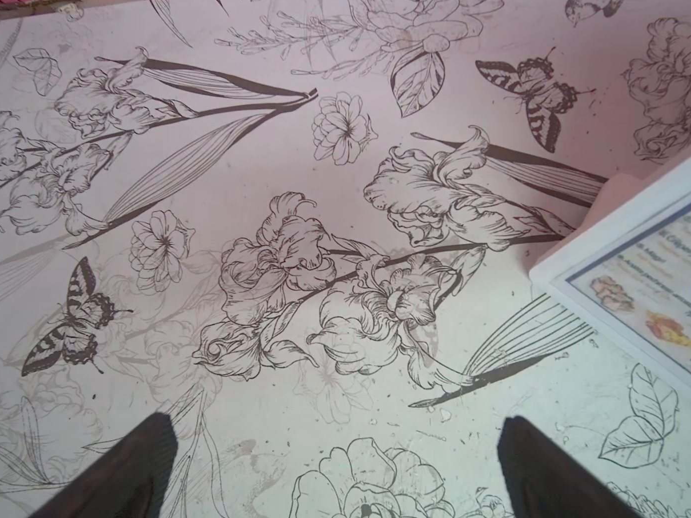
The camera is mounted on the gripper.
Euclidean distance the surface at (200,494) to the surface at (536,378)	23.7 centimeters.
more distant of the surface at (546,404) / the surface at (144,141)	The surface at (144,141).
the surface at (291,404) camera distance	23.8 centimeters.
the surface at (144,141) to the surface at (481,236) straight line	29.8 centimeters.
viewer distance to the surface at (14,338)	26.2 centimeters.
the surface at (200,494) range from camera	23.0 centimeters.
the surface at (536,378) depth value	23.1 centimeters.
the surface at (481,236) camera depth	25.5 centimeters.
